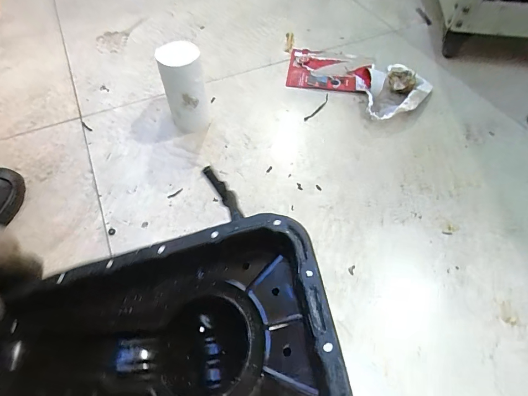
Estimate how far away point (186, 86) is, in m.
0.551
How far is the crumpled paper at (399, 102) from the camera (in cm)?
70.0
